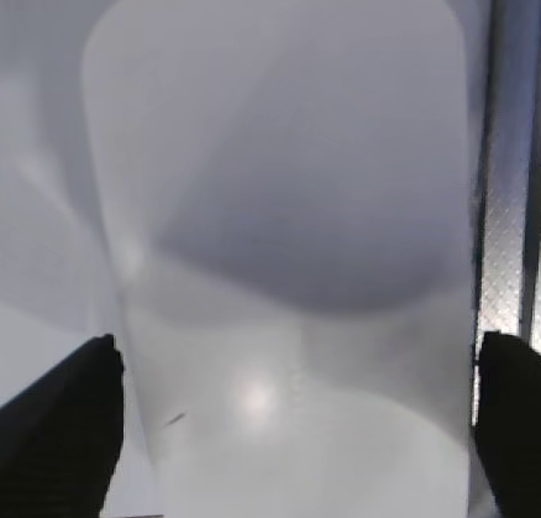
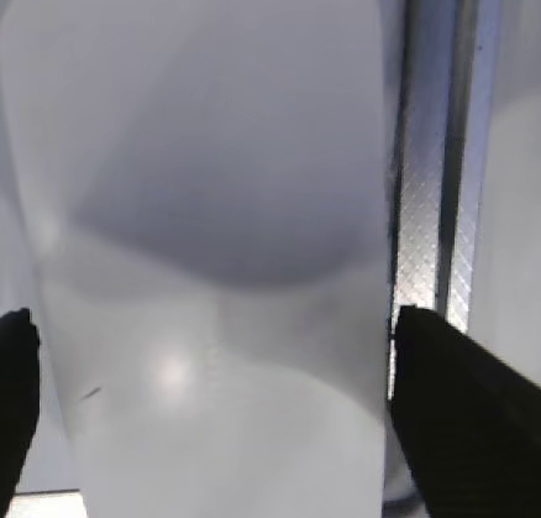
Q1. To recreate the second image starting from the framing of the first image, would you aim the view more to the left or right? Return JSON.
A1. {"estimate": "right"}

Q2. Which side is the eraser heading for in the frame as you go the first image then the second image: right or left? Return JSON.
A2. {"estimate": "left"}

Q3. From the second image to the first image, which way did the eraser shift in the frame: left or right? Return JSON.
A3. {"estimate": "right"}

